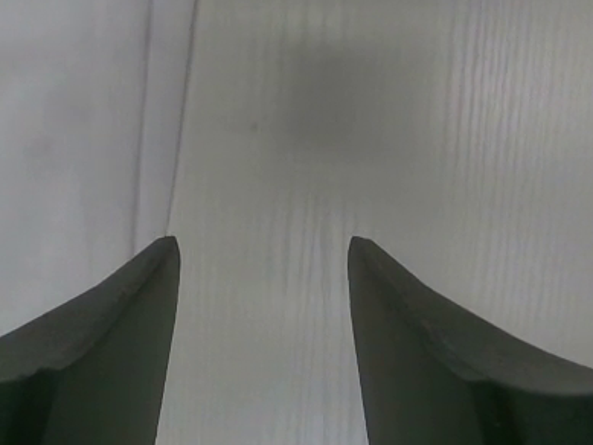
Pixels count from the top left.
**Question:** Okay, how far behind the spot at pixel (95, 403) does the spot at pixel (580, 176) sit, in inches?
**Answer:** 5.4

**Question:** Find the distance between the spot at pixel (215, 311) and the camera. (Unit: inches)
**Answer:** 9.9

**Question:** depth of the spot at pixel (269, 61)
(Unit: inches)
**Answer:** 8.5

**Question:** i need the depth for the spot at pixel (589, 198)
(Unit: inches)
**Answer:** 8.6

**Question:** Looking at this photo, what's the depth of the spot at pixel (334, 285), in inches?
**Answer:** 9.5

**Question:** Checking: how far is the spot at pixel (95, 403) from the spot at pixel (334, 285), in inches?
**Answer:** 6.6

